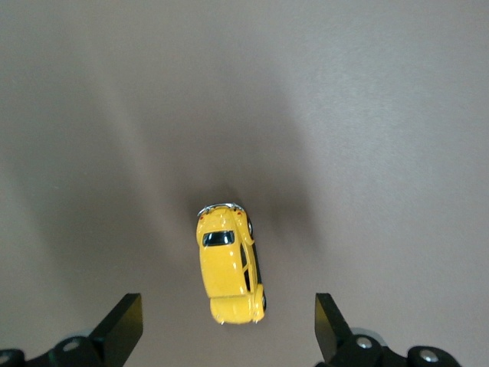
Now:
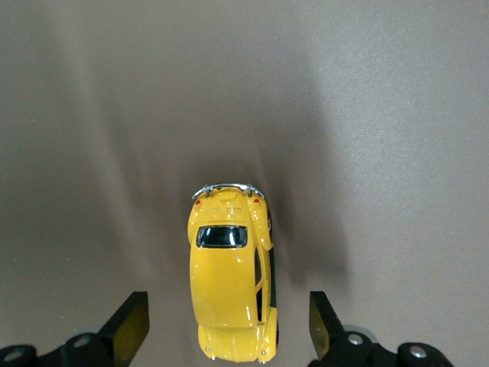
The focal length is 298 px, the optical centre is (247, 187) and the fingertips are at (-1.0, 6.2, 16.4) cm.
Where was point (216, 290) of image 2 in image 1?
[219, 275]
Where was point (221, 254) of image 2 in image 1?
[219, 250]
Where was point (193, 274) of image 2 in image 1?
[203, 265]
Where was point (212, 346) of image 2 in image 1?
[221, 314]
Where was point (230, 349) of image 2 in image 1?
[233, 314]
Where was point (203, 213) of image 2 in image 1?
[205, 224]
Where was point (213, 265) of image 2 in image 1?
[215, 258]
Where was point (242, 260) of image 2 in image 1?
[233, 253]
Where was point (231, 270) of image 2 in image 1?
[226, 260]
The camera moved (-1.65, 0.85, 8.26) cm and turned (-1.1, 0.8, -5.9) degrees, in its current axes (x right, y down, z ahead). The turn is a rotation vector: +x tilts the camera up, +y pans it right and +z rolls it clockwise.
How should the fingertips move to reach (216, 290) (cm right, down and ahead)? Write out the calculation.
Match in image 1: (219, 275)
Lens distortion: small
With the camera's turn undone = (219, 275) rotated by (1.1, -0.8, 5.9) degrees = (206, 265)
Disparity in y = 265 − 290 = -25 px
Pixels from centre = 265 − 187 = 78 px
Depth = (focal length × move down − pixels from centre × move ahead) ÷ disparity = (298 × 0.85 − 78 × 8.26) ÷ (-25) = (253.3 − 644.28) ÷ (-25) = -390.98 ÷ (-25) = 15.6 cm
Right of the camera = (x − centre x) × depth ÷ focal length = (216 − 247) × 15.6 ÷ 298 = -1.6 cm
Down from the camera = (y − centre y) × depth ÷ focal length = (290 − 187) × 15.6 ÷ 298 = 5.4 cm
From the fingertips = (right, down, depth) − fingertips = (-1.6, 5.4, 15.6) − (-1.0, 6.2, 16.4) = (-0.6, -0.8, -0.8) cm
If I closed now, would that point be between the fingertips? yes
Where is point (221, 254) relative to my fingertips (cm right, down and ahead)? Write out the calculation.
Match in image 1: (219, 250)
Lens distortion: small
With the camera's turn undone = (219, 250) rotated by (1.1, -0.8, 5.9) degrees = (209, 241)
Disparity in y = 241 − 254 = -13 px
Pixels from centre = 241 − 187 = 54 px
Depth = (focal length × move down − pixels from centre × move ahead) ÷ disparity = (298 × 0.85 − 54 × 8.26) ÷ (-13) = (253.3 − 446.04) ÷ (-13) = -192.74 ÷ (-13) = 14.8 cm
Right of the camera = (x − centre x) × depth ÷ focal length = (221 − 247) × 14.8 ÷ 298 = -1.3 cm
Down from the camera = (y − centre y) × depth ÷ focal length = (254 − 187) × 14.8 ÷ 298 = 3.3 cm
From the fingertips = (right, down, depth) − fingertips = (-1.3, 3.3, 14.8) − (-1.0, 6.2, 16.4) = (-0.3, -2.9, -1.6) cm
If I closed now, would that point be between the fingertips? no
